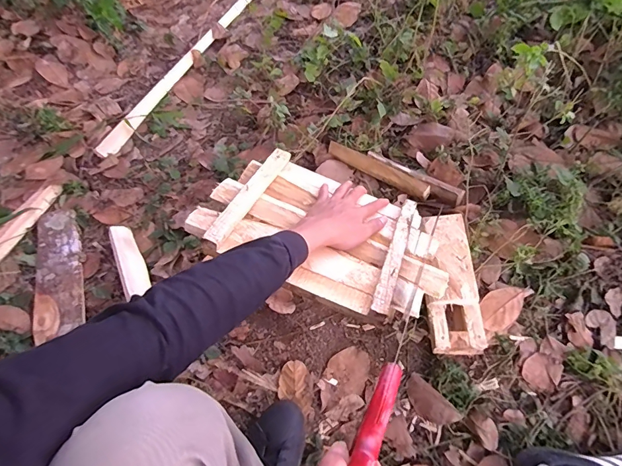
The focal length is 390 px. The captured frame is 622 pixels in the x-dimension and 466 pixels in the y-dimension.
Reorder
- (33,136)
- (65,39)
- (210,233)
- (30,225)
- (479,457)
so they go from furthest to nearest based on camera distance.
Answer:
1. (65,39)
2. (33,136)
3. (30,225)
4. (479,457)
5. (210,233)

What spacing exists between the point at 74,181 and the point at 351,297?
31.39 inches

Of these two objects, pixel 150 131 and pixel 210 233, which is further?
pixel 150 131

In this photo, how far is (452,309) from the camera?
723 mm

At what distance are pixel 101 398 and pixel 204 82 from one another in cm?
102.2

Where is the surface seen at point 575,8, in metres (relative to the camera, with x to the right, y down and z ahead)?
(0.661, -0.562, 0.947)

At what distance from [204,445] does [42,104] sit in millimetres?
1155

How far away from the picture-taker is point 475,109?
964 millimetres

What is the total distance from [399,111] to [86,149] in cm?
80.0

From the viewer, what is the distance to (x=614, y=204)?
78.5cm

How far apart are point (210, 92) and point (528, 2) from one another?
88.0 centimetres

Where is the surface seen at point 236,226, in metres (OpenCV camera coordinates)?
(-0.106, -0.009, 0.564)

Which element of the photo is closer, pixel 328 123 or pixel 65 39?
pixel 328 123

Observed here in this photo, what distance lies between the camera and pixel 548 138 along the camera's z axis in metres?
0.919

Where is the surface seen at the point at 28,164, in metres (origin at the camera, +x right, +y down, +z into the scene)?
(-0.696, -0.169, 0.989)

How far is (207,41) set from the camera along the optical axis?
1.162 m

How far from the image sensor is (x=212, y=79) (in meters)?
1.135

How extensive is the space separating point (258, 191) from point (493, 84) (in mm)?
739

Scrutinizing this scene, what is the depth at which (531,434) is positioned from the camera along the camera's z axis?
25.47 inches

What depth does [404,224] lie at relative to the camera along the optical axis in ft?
2.009

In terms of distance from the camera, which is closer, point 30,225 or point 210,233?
point 210,233

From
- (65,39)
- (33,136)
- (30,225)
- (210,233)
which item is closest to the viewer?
(210,233)

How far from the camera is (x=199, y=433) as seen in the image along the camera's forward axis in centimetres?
27.5
